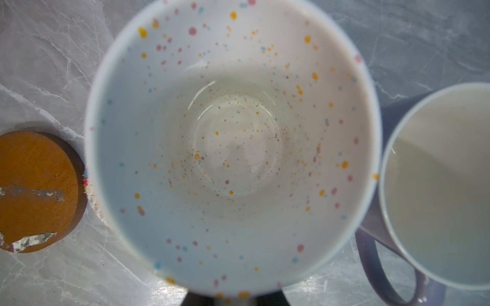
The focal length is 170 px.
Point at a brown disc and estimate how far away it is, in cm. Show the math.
Location: (43, 200)
Endpoints: (43, 133), (43, 248)
Apparent span = 248 - 133 = 115 px
Real span: about 10.4 cm
Depth = focal length * real span / apparent span = 170 * 10.4 / 115 = 15.4 cm
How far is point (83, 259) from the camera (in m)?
0.175
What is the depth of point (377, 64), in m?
0.169
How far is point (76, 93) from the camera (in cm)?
17.5
